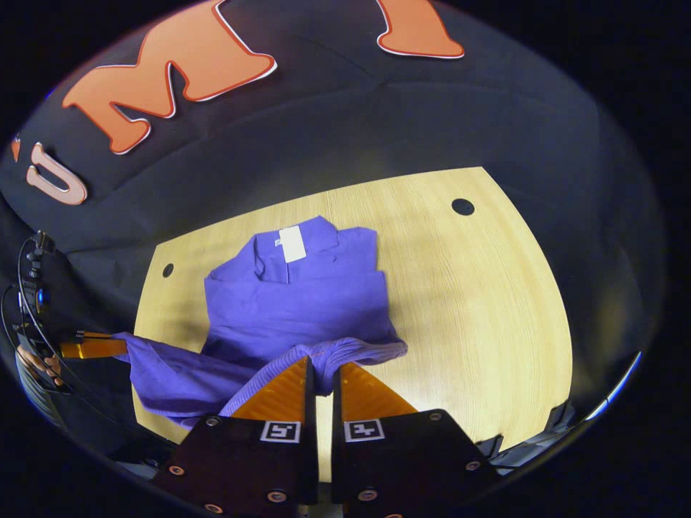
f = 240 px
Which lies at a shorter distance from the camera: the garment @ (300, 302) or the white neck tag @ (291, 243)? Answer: the garment
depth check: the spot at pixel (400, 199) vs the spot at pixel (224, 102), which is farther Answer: the spot at pixel (400, 199)
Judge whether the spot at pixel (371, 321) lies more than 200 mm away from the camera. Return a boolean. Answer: true
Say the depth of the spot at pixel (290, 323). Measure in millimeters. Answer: 377 mm
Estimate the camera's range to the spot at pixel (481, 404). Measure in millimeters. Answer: 253 mm
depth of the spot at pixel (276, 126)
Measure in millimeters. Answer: 337 mm
